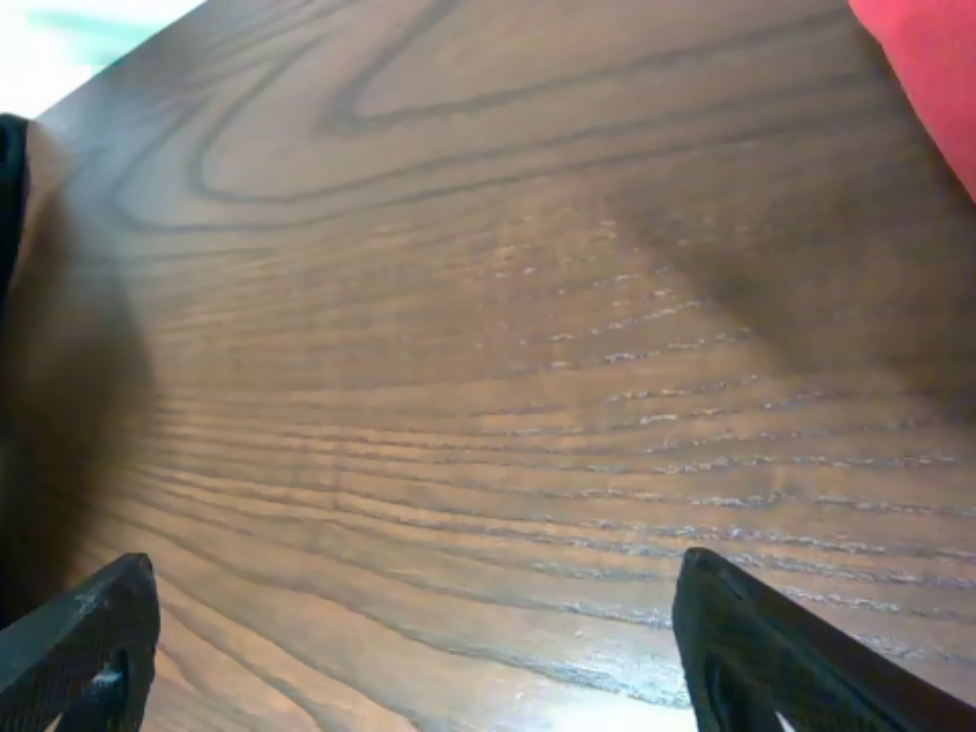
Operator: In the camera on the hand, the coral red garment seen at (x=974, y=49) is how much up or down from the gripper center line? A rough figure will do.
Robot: up 7 centimeters
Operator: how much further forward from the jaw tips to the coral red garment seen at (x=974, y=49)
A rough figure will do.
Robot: 7 centimeters
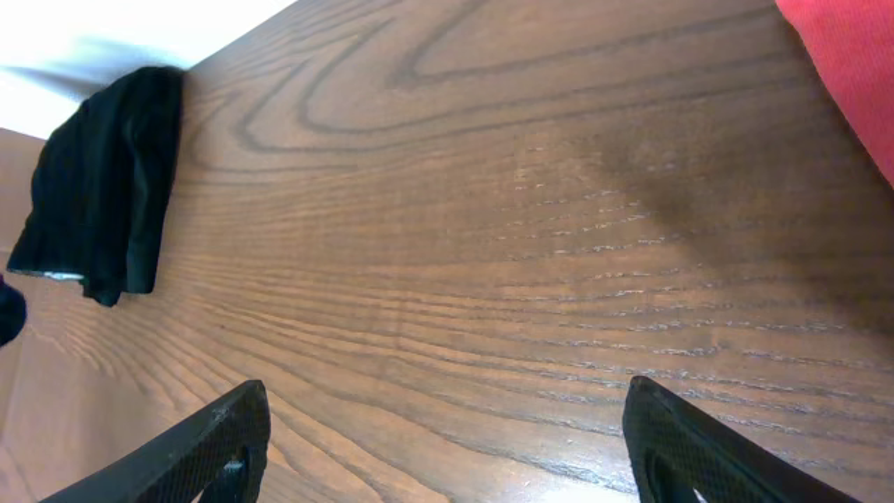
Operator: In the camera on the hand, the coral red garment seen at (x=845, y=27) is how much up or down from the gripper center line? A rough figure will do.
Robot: up 8 centimeters
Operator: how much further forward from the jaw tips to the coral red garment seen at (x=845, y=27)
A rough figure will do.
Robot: 8 centimeters
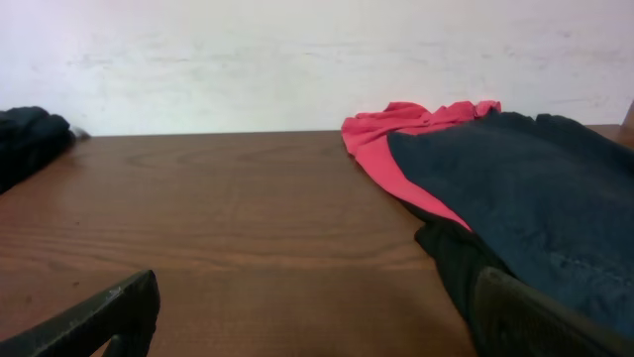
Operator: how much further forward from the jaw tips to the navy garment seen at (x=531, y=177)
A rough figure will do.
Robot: 27 centimeters
